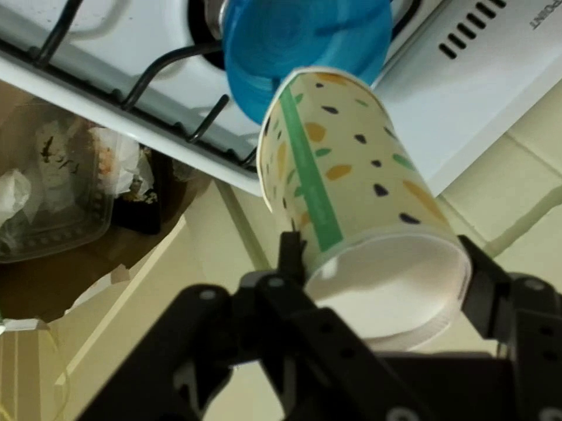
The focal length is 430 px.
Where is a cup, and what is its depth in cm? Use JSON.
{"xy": [346, 195], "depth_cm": 15.1}
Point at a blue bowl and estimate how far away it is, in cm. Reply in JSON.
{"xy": [286, 35], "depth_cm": 31.8}
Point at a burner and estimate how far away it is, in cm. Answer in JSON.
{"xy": [200, 33], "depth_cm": 34.1}
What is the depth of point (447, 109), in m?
0.382
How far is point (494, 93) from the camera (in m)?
0.366
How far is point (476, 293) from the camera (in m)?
0.138
